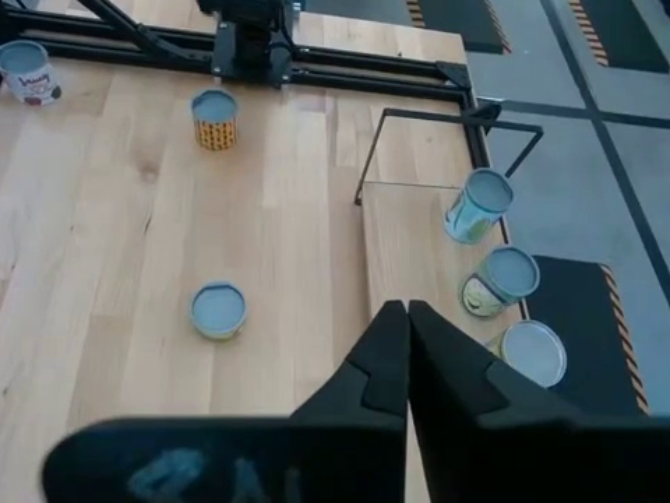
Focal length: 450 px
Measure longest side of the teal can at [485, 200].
4.0 inches
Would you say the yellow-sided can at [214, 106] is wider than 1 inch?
Yes
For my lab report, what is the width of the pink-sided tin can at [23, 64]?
2.3 inches
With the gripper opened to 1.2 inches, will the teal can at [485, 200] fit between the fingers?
No
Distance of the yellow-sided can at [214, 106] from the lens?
24.9 inches
